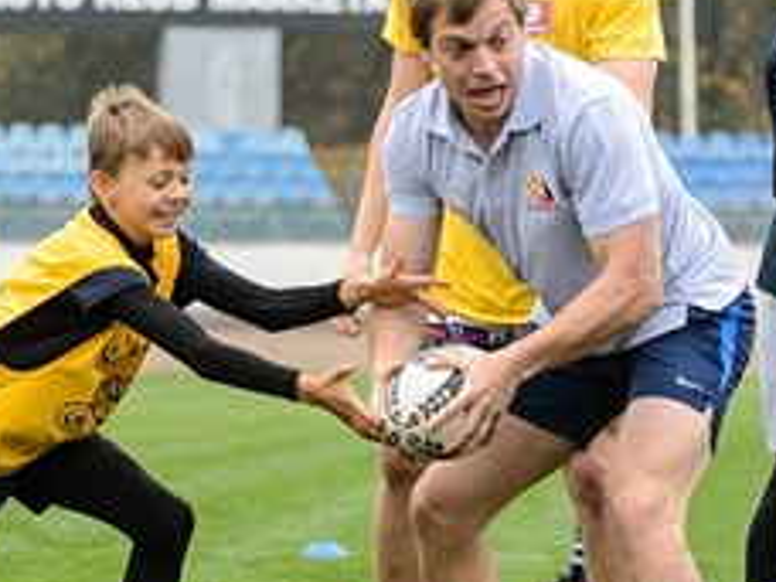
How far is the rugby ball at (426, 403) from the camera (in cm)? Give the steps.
Edge pixels: (423, 350), (423, 460)
Physical span ≈ 24.3 cm
Apparent span = 460 - 350 = 110 px
Focal length ≈ 2660 px
Distance = focal length * physical span / apparent span = 2660 * 24.3 / 110 = 587.6 cm
